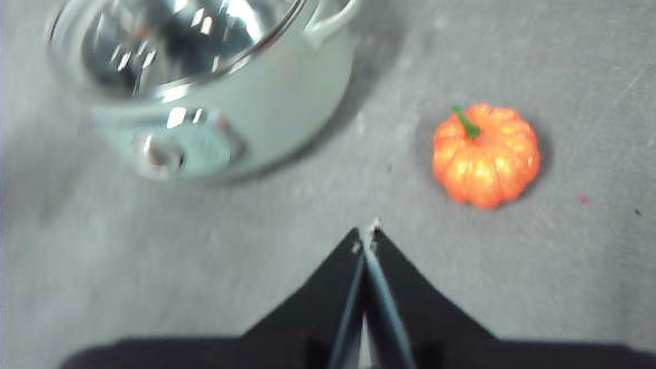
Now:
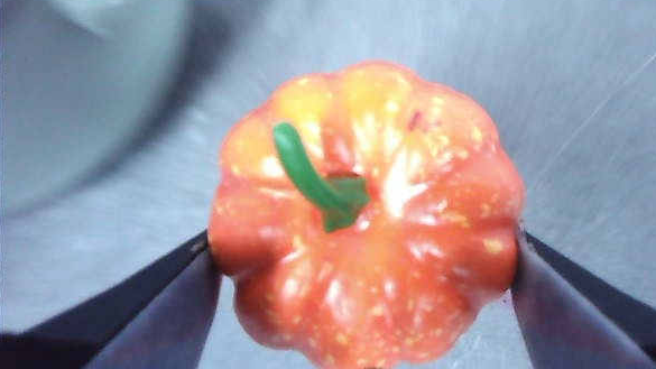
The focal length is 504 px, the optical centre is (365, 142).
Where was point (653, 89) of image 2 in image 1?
out of view
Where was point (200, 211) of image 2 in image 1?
[366, 168]
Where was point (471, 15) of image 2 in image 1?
[536, 40]
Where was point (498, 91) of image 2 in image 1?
[561, 80]
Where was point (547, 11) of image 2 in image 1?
[591, 30]
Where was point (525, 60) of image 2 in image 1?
[578, 60]
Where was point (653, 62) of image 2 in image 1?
out of view
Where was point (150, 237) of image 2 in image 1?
[336, 186]
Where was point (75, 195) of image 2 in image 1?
[290, 167]
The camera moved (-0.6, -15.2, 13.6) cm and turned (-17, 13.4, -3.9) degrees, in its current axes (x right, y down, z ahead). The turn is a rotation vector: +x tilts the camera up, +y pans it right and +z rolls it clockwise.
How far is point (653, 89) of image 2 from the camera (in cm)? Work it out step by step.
Match in image 1: out of view, so can't triangulate
Estimated depth ≈ 31.7 cm
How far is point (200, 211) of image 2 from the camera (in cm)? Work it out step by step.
Match in image 1: (366, 168)
Lens distortion: small
Without the rotation = (366, 168) rotated by (17, -13.4, 3.9) degrees = (247, 10)
Parallax in y = 10 - 211 = -201 px
Pixels from centre = 10 - 142 = -132 px
Depth = (focal length * move down - pixels from centre * move ahead) / parallax = (504 * (-15.2) - (-132) * 13.6) / (-201) = (-7660.8 - (-1795.2)) / (-201) = -5865.6 / (-201) = 29.2 cm
